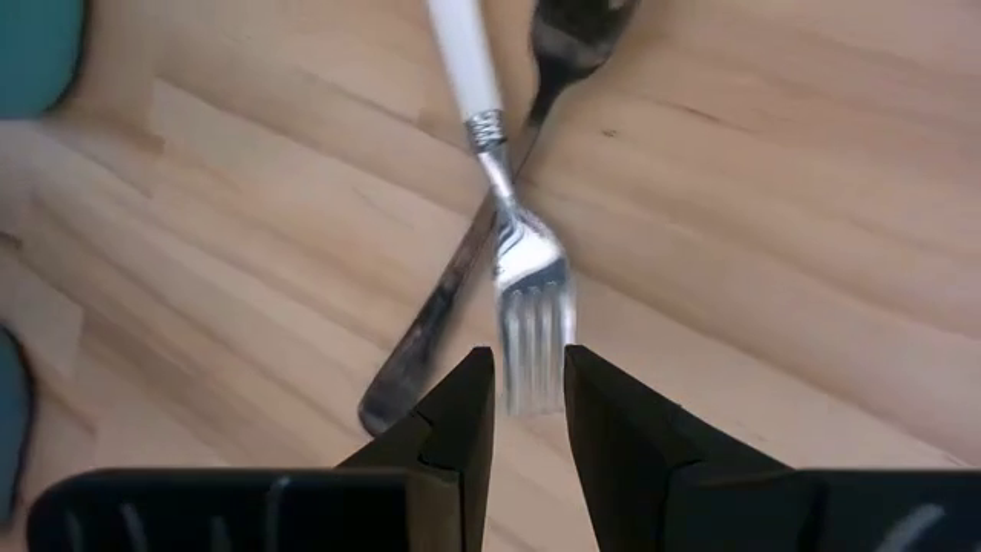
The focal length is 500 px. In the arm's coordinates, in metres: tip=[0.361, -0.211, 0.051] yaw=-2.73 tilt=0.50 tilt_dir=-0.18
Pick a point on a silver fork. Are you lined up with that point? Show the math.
Silver fork: pixel (532, 276)
Spot straight below the gripper: (585, 325)
Error right in the image ~ -0.013 m
Error up in the image ~ 0.015 m
Image right, in the arm's axes = (cos(yaw), sin(yaw)) = (cos(-2.73), sin(-2.73)) = (-0.916, -0.400)
Image up, in the arm's axes = (-sin(yaw), cos(yaw)) = (0.400, -0.916)
Move = error right * image right + error up * image up = -0.013 * (-0.916, -0.400) + 0.015 * (0.400, -0.916) = (0.018, -0.009) m
Target = tip + move = (0.361, -0.211) + (0.018, -0.009) = (0.379, -0.220) m
Distance to move = sqrt(0.018**2 + (-0.009)**2) = 0.02012 m
Lined up (within 0.02 m)? 0.02012 >= 0.02, so no
